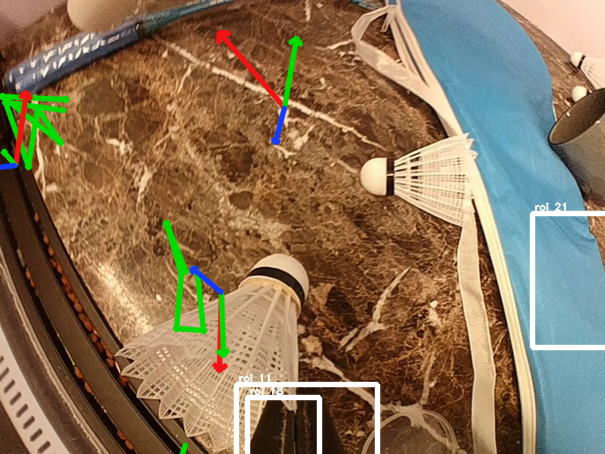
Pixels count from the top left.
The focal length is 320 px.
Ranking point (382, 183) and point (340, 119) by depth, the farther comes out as point (340, 119).
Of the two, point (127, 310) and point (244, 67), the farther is point (244, 67).
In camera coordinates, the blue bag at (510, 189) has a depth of 21cm.
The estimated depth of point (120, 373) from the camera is 18cm.
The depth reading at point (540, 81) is 27cm.
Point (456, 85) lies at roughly 24cm from the camera.
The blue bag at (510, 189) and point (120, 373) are 31cm apart.
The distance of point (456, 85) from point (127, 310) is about 32cm.
